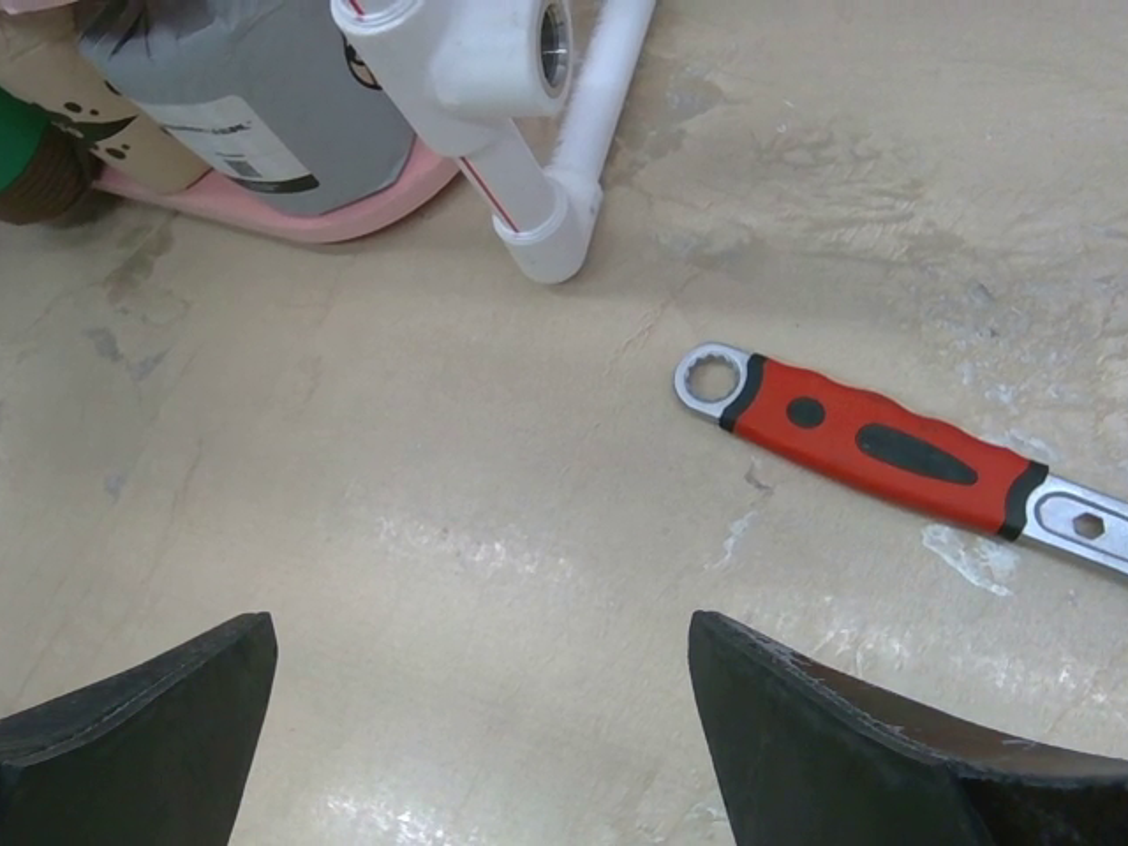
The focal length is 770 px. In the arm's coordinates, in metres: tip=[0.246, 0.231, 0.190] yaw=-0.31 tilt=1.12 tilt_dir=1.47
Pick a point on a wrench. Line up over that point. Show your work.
Wrench: at (896, 453)
Spot straight below the gripper: (652, 663)
Error right in the picture ≈ 0.097 m
Error up in the picture ≈ 0.070 m
Picture right, in the arm's axes = (cos(yaw), sin(yaw)) = (cos(-0.31), sin(-0.31)) = (0.952, -0.305)
Picture up, in the arm's axes = (-sin(yaw), cos(yaw)) = (0.305, 0.952)
Move = error right × picture right + error up × picture up = 0.097 × (0.952, -0.305) + 0.070 × (0.305, 0.952) = (0.114, 0.037) m
Target = tip + move = (0.246, 0.231) + (0.114, 0.037) = (0.360, 0.268) m
Distance to move = √(0.114² + 0.037²) = 0.120 m
Lined up already (within 0.02 m)? 0.120 ≥ 0.02, so no
